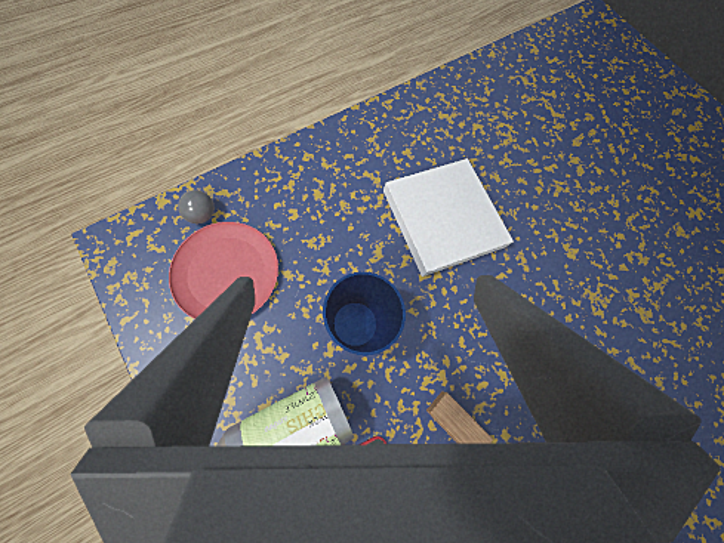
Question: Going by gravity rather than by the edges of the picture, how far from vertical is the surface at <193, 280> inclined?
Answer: 88°

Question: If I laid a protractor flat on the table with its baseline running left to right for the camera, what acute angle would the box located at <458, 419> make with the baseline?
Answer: 45°

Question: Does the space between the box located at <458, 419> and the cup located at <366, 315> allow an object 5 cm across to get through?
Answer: yes

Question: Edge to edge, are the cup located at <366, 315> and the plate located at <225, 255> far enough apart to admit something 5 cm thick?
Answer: yes

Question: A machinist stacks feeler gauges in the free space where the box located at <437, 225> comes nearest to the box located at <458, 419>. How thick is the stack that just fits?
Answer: 14 cm

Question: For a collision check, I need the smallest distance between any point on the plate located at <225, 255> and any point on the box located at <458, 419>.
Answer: 23 cm

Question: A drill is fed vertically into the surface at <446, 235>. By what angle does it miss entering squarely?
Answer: 0°

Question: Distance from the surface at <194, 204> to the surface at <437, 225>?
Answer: 31 cm

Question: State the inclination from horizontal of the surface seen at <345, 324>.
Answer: 0°

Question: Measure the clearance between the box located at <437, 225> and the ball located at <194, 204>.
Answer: 23 cm

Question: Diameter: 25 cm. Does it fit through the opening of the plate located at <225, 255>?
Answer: no

